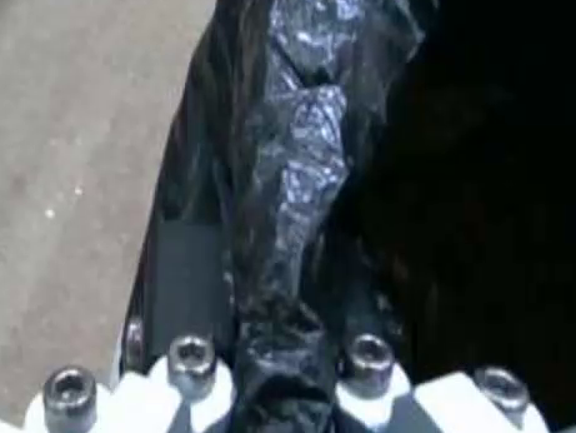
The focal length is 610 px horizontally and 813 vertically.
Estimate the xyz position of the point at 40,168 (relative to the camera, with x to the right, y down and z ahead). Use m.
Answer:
(-0.226, -0.033, 0.531)

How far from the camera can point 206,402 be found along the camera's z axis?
3.50 inches

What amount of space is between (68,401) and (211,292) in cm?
2.8

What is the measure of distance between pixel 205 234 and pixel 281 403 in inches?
1.13

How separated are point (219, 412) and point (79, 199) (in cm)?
47.7

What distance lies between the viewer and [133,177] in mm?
557

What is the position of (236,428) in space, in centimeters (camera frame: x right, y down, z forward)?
(-0.8, 2.3, 9.0)

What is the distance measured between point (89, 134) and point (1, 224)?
0.356 feet

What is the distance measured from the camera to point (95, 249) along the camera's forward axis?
0.514 meters

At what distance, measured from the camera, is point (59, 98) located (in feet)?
1.872

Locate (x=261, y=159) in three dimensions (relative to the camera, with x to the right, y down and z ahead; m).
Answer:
(-0.005, -0.007, 0.106)

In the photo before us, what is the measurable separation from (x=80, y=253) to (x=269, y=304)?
0.448 meters

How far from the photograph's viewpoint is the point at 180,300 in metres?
0.098

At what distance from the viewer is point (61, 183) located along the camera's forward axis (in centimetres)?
53.0

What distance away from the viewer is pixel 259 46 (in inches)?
4.49

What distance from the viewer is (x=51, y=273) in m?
0.492

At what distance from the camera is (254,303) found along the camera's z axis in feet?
0.317
